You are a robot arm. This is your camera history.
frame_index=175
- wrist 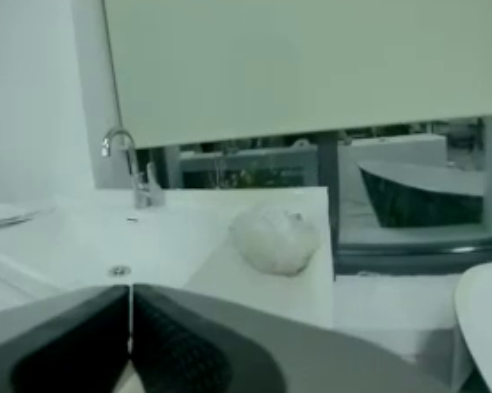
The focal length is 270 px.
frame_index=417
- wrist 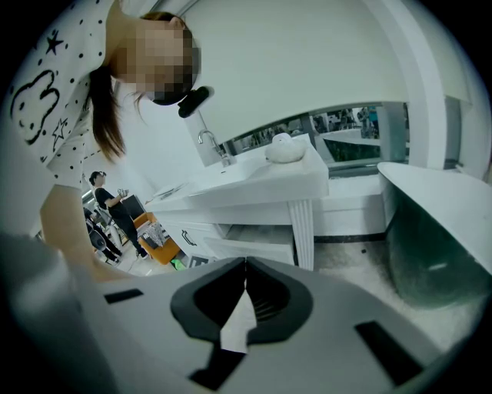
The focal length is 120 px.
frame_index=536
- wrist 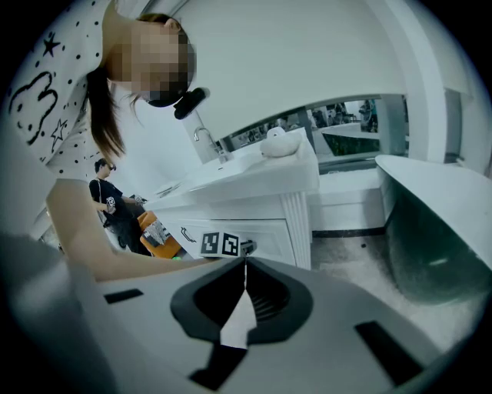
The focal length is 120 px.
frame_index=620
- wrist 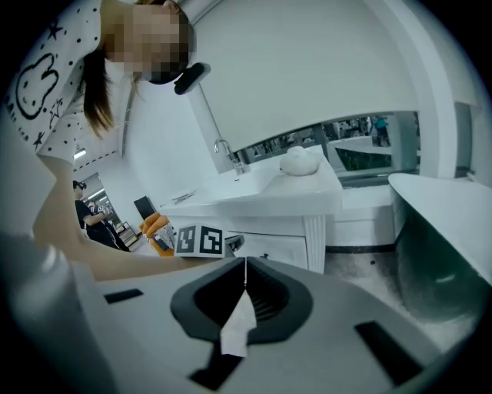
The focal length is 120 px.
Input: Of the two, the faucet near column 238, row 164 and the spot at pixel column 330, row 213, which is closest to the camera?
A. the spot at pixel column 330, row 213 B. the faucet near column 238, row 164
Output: A.
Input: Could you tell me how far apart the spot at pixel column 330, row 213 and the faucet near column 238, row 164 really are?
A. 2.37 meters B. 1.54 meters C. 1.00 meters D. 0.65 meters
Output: D.
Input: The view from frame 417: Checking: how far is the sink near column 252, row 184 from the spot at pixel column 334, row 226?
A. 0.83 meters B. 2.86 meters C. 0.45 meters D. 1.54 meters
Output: A.
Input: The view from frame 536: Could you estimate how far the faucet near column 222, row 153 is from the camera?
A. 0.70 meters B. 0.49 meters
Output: A.
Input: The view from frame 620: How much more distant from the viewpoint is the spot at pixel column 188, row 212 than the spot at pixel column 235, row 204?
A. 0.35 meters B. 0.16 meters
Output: B.
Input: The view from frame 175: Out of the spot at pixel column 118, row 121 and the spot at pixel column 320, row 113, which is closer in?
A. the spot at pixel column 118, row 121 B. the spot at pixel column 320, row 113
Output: B.
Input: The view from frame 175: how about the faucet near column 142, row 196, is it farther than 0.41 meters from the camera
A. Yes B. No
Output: A.
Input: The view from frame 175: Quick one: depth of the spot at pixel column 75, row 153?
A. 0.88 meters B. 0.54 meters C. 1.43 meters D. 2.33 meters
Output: A.
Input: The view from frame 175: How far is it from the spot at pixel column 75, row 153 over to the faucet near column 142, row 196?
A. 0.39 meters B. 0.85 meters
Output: A.
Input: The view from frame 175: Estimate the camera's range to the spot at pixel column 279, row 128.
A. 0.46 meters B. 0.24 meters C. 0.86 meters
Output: C.
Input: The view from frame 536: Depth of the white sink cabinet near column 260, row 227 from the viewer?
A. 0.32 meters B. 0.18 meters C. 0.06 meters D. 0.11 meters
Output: A.
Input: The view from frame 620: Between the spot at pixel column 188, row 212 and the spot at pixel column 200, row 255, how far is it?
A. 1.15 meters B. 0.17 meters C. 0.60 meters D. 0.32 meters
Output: D.
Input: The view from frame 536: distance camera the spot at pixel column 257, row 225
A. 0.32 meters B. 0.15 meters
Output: A.
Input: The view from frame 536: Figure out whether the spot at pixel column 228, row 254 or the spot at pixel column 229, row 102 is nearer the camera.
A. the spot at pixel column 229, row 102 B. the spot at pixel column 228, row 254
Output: B.
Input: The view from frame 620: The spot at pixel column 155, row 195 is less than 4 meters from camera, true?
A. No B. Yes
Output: B.
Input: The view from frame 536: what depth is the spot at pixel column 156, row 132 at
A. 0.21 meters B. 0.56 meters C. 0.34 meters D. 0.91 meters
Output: D.
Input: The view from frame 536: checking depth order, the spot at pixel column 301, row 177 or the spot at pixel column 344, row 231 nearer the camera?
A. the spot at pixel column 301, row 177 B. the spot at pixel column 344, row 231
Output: A.
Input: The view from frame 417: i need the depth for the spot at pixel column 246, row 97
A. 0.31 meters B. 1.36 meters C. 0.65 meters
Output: C.
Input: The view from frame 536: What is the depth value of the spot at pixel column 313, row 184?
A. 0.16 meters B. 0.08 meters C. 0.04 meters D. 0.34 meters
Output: A.
